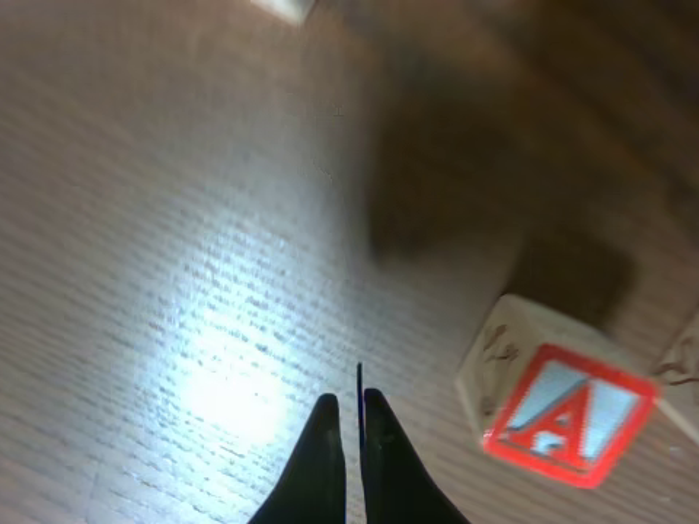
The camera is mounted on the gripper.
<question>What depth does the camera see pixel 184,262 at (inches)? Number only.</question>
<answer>5.0</answer>
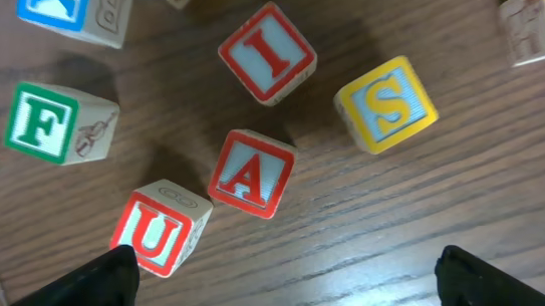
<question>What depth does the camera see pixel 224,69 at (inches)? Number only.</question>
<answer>6.5</answer>
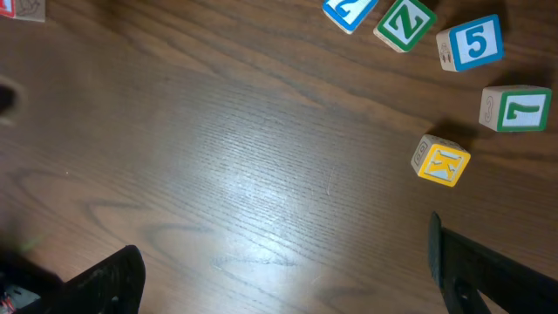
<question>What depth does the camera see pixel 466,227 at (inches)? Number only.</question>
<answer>10.6</answer>
